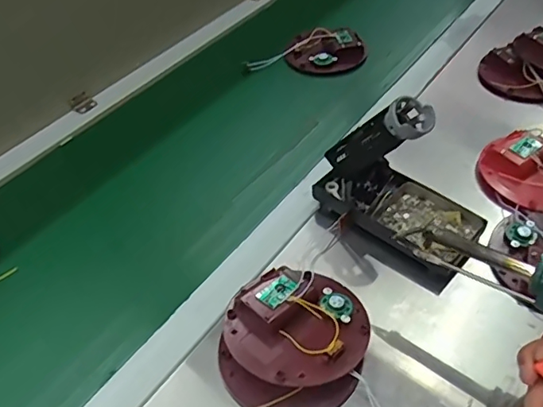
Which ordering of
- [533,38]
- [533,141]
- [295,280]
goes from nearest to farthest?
1. [295,280]
2. [533,141]
3. [533,38]

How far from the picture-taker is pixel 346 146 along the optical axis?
0.532 m

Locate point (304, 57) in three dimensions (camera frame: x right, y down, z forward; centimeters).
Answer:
(4.8, -21.4, 76.9)

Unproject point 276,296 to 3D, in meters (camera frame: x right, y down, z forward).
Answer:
(0.004, 0.079, 0.448)

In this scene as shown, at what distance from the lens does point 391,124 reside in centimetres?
45.5

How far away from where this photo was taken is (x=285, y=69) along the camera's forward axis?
30.11 inches

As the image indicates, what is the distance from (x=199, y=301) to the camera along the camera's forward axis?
50.4cm

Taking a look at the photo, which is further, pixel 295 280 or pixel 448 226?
pixel 448 226

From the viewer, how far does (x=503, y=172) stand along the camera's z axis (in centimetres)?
57.2

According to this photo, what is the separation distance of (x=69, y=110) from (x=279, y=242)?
0.374 meters

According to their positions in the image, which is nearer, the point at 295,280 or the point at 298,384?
the point at 298,384

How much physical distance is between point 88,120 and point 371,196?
0.406 meters

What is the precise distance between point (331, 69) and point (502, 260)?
44.5 centimetres

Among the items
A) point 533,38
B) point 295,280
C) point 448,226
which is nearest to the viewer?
point 295,280

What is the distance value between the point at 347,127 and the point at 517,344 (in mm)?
351

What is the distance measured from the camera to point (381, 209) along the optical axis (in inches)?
21.27

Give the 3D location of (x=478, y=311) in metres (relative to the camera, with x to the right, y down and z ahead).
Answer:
(0.187, 0.098, 0.471)

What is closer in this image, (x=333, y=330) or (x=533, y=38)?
(x=333, y=330)

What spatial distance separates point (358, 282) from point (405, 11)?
43.42 inches

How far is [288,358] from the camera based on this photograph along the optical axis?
421 mm

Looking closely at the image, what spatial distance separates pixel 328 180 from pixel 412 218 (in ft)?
0.328

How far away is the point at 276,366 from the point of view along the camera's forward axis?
1.351ft

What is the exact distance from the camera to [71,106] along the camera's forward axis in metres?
0.723
